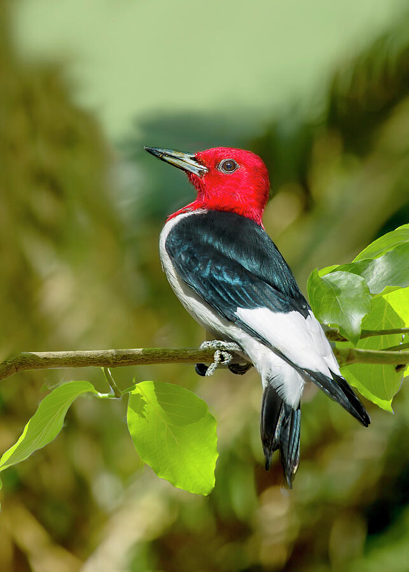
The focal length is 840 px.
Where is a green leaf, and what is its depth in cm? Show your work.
Pixel: (173, 435)
Opposite edges: (142, 382), (209, 492)
Span in the image = sqrt((209 - 142)^2 + (492 - 382)^2) = 129 px
Physical span ≈ 6.8 cm
Distance = focal length * physical span / span in the image = 840 * 6.8 / 129 = 44.3 cm
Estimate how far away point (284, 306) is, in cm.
57.0
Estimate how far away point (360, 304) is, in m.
0.42
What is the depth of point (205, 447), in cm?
44.3
